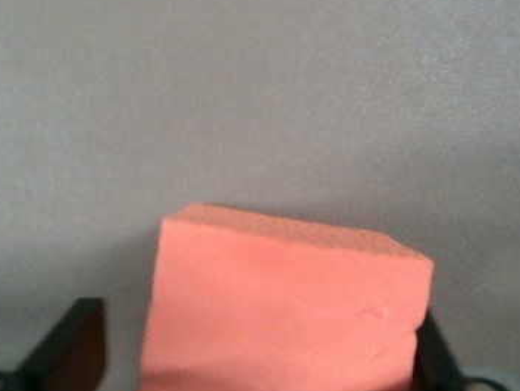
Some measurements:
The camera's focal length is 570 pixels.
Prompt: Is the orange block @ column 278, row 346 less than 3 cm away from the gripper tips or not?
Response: No

